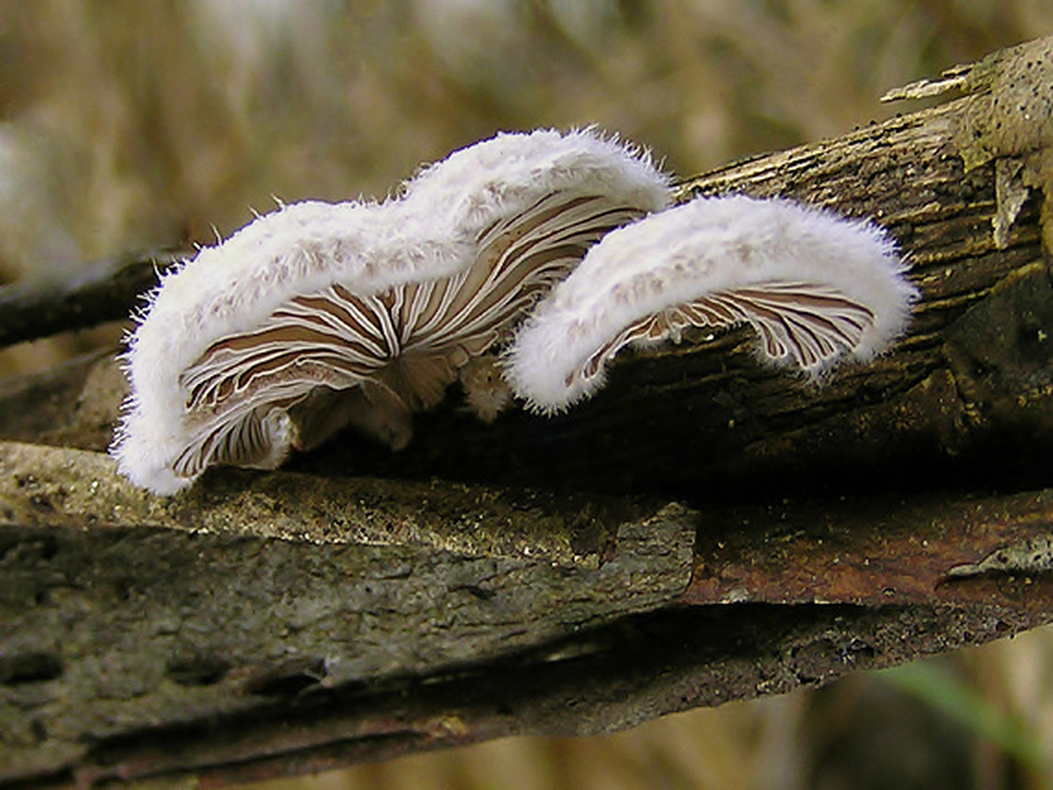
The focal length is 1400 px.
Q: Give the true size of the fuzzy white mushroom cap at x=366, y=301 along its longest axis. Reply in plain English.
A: Roughly 1.0 inches.
